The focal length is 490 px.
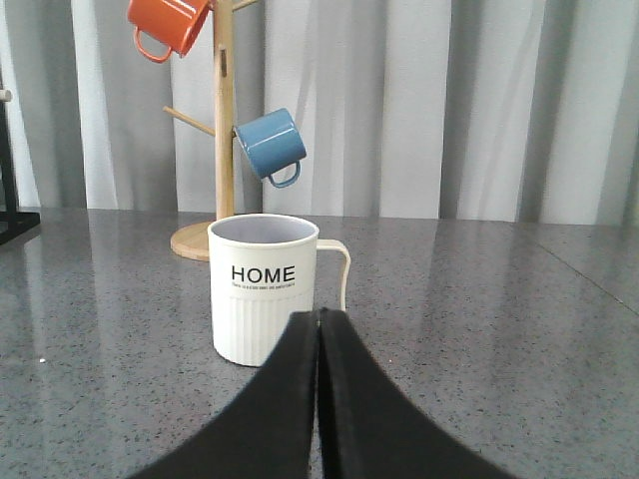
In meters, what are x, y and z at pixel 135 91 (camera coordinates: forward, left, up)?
(0.735, 0.269, 0.203)

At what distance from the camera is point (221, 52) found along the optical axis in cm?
54.7

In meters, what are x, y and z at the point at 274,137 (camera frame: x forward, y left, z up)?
(0.567, 0.049, 0.105)

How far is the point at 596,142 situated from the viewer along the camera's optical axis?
0.74m

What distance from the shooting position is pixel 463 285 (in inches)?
20.81

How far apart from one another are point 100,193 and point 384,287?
492 millimetres

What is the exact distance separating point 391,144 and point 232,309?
475 millimetres

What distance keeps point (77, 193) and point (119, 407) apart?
0.56 m

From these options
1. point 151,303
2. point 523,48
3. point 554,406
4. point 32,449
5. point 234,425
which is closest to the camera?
point 234,425

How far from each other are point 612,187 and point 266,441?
856mm

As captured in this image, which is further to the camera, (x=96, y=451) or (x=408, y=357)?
(x=408, y=357)

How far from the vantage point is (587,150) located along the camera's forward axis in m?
0.75

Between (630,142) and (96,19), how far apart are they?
803 millimetres

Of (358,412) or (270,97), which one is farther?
(270,97)

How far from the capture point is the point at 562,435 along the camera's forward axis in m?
0.31

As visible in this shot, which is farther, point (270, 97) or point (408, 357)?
point (270, 97)

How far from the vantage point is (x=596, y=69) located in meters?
0.71

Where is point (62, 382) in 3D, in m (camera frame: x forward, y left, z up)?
(0.332, 0.170, -0.104)

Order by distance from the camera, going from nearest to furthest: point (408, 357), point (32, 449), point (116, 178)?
point (32, 449)
point (408, 357)
point (116, 178)

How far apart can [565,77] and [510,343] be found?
1.618 ft

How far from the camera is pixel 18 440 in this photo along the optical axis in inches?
11.01

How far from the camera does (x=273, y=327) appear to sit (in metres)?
0.35

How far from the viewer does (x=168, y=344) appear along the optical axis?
1.266ft
